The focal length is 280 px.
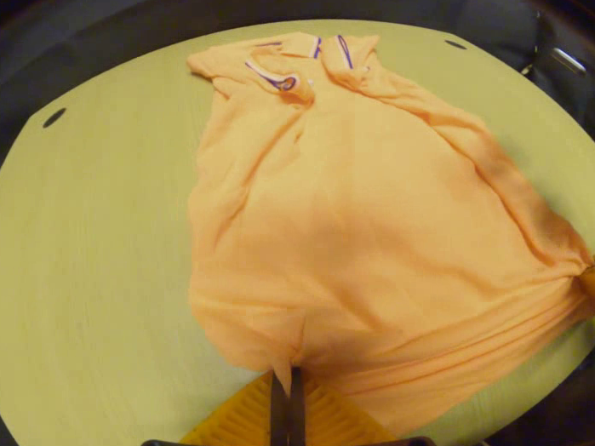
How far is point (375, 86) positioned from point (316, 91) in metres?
0.07

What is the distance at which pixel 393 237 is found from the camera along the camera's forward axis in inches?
7.29

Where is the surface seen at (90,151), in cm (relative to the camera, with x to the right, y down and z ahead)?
(-25.5, -11.4, 26.0)

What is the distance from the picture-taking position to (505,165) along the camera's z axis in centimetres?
20.9

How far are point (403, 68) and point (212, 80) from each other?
0.26 metres

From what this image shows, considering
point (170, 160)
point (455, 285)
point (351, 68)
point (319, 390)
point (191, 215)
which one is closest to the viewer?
point (319, 390)

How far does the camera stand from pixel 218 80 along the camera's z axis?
0.29 m

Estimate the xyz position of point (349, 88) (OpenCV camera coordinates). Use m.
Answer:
(0.059, -0.175, 0.272)

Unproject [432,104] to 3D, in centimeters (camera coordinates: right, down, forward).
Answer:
(14.6, -15.3, 24.5)

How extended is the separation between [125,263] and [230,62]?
310 millimetres

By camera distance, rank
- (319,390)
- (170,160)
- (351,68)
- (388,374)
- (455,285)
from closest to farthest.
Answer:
1. (319,390)
2. (388,374)
3. (455,285)
4. (170,160)
5. (351,68)

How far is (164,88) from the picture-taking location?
0.32 m

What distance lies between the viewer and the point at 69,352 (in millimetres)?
146

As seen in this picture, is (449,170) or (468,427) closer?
(468,427)

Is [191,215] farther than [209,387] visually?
Yes

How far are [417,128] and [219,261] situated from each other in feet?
0.75

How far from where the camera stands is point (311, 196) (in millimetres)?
203

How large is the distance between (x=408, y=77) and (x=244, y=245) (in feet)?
1.08

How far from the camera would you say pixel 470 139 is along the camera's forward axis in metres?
0.23

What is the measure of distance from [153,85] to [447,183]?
419mm

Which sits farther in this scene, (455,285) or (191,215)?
(191,215)

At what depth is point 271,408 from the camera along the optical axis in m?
0.09

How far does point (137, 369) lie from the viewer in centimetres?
14.6
